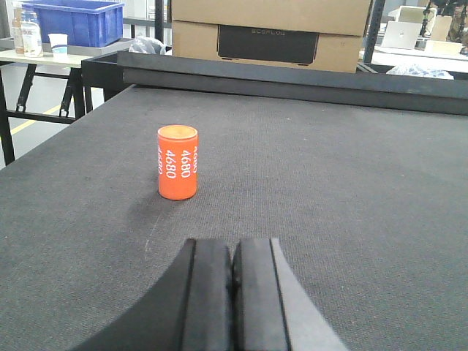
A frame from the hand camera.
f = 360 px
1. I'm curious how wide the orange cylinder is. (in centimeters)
~4.4 cm
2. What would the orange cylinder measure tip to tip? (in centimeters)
~8.8 cm
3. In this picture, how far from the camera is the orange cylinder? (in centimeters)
~40.8 cm
